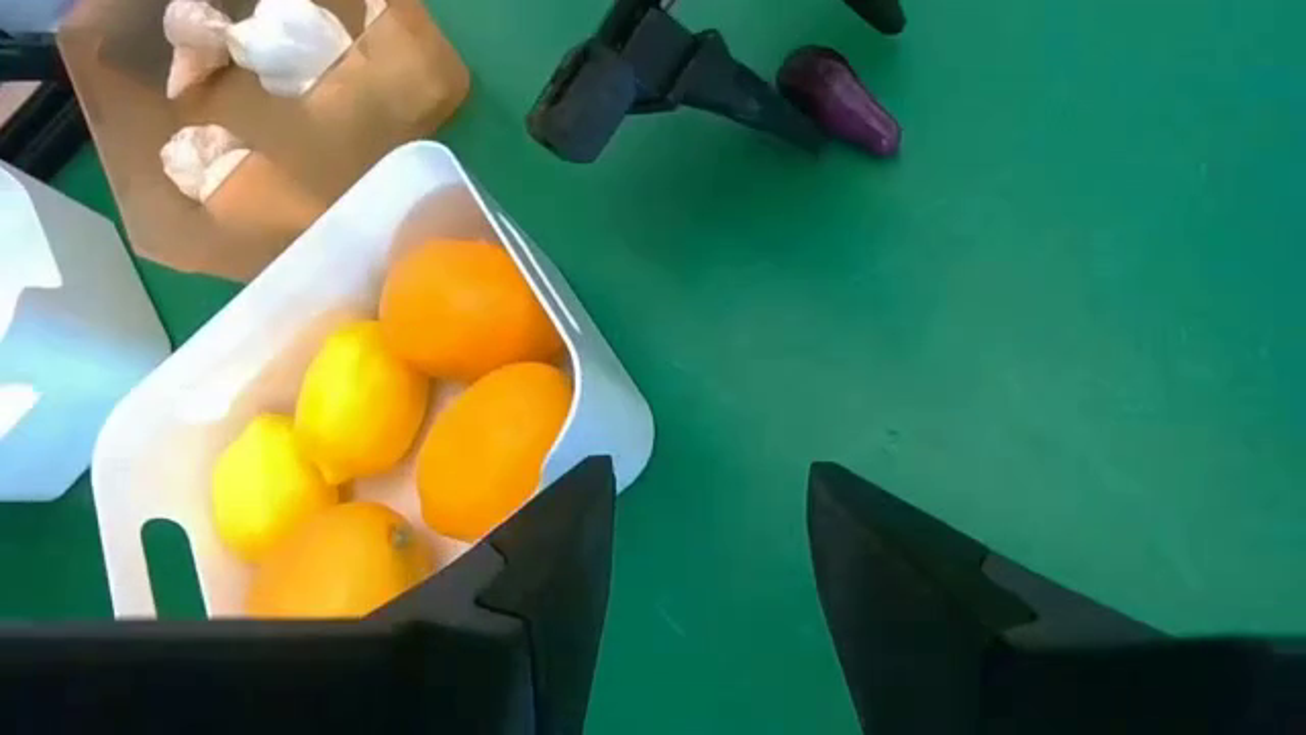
Which of the whitish garlic bulb seen at (288,41) or the purple vegetable is the shorter distance from the camera?
purple vegetable
Before I go further, how long is the purple vegetable, in millimeters? Digits only.
57
Any idea how far the whitish garlic bulb seen at (288,41) is from the purple vegetable seen at (819,82), in millimeters? Digits only.
287
